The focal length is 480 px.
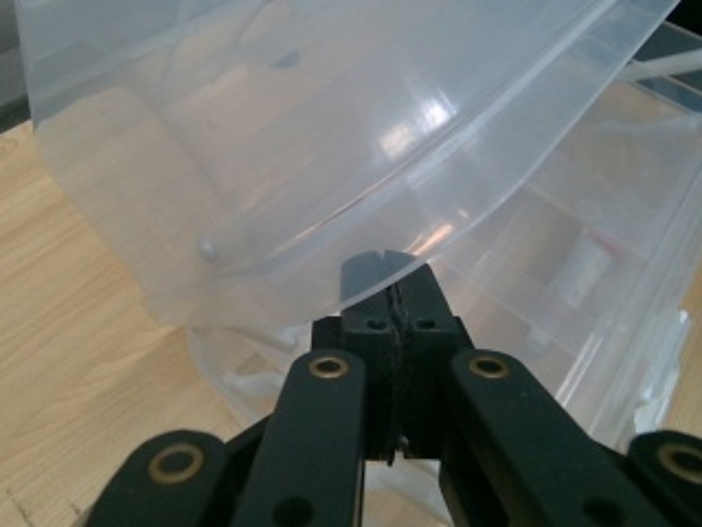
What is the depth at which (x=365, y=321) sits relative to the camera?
87 mm

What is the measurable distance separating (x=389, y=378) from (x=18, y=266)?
1.178 ft

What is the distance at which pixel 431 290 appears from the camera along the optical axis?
9.5 cm

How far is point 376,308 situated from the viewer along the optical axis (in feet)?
0.302

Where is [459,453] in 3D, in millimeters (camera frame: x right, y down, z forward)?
(17, 30, 75)

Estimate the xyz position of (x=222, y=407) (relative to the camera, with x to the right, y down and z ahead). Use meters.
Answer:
(-0.083, 0.093, 0.304)

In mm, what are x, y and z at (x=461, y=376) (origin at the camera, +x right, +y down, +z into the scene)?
(16, 17, 71)

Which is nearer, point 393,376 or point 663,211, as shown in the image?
point 393,376

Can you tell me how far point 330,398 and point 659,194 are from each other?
0.488m

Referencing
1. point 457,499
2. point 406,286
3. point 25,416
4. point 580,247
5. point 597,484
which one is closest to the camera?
point 597,484

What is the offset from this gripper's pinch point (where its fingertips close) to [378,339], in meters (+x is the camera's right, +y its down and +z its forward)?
(0.000, 0.006, -0.031)

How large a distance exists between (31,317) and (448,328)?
0.337m

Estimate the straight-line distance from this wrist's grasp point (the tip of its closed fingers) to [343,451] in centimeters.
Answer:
6.0

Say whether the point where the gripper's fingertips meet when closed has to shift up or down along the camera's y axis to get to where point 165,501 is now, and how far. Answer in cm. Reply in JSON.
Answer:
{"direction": "down", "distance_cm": 1.8}

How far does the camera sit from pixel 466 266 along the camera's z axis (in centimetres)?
38.8

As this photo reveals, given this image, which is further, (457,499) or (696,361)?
(696,361)

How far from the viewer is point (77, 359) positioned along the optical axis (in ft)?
1.010

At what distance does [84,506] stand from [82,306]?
13.2cm

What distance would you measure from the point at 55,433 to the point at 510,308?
323mm

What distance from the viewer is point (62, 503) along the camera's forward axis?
263mm

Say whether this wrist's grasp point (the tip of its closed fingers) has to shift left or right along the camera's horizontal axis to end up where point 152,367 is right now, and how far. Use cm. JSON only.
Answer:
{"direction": "left", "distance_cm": 13.7}

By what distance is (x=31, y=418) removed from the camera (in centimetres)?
28.4

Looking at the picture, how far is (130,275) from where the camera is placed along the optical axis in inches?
13.23

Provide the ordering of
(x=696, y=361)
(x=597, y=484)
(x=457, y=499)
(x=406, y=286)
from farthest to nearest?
(x=696, y=361)
(x=406, y=286)
(x=457, y=499)
(x=597, y=484)

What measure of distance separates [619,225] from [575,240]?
4.8 centimetres

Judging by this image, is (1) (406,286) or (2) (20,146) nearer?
(1) (406,286)

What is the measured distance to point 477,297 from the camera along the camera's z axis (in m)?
0.373
